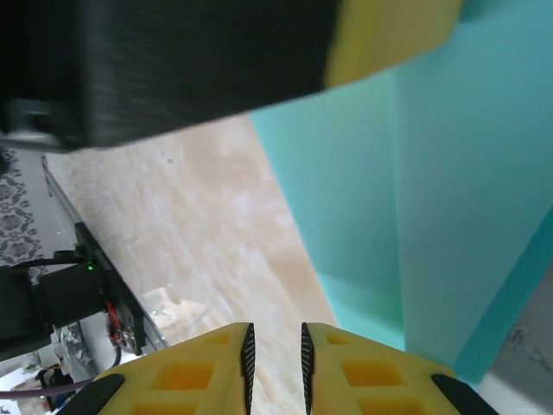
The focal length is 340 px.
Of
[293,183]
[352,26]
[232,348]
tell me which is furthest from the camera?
[293,183]

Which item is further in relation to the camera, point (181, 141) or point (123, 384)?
point (181, 141)

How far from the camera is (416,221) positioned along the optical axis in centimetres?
9.2

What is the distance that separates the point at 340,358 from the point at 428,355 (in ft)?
0.146

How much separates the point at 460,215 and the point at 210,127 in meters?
0.113

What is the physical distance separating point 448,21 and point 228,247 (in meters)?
0.135

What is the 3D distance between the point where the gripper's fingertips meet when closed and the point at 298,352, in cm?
6.3

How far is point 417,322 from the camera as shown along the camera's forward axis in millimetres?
99

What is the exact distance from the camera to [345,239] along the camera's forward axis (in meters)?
0.112

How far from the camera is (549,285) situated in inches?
2.84

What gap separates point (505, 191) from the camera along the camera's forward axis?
0.242ft

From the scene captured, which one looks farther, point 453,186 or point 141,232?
point 141,232

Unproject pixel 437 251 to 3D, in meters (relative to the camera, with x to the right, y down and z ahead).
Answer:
(0.042, 0.011, 0.089)

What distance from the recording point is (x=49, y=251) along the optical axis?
0.656 m

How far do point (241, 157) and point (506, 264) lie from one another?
3.99 inches

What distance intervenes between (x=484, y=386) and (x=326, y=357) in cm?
5.1

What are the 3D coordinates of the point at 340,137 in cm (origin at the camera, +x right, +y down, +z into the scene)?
(1.9, -2.2, 10.3)

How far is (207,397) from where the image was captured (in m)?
0.058

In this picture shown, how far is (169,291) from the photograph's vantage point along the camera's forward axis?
0.256m

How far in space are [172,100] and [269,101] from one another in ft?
0.043

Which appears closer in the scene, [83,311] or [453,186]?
[453,186]

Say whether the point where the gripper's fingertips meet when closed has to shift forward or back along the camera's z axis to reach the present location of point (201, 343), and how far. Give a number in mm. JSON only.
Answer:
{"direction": "back", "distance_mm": 17}

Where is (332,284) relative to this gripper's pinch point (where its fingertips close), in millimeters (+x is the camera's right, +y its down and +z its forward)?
(19, -9, 29)

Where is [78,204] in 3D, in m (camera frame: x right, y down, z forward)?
(-0.258, -0.009, 0.439)

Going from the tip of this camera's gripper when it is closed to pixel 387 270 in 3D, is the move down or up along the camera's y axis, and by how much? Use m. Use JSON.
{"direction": "up", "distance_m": 0.017}

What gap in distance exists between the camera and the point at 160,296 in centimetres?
27.8

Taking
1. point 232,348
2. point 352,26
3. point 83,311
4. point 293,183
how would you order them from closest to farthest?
point 352,26, point 232,348, point 293,183, point 83,311
